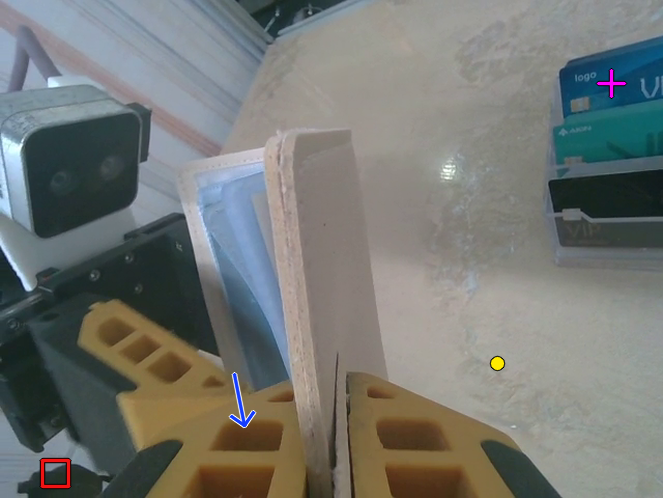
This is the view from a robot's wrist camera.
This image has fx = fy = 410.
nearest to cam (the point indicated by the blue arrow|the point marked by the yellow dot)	The point indicated by the blue arrow.
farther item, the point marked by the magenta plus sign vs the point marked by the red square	The point marked by the red square.
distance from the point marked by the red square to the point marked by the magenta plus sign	57.0 cm.
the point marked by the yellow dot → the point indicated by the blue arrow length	27.0 cm.
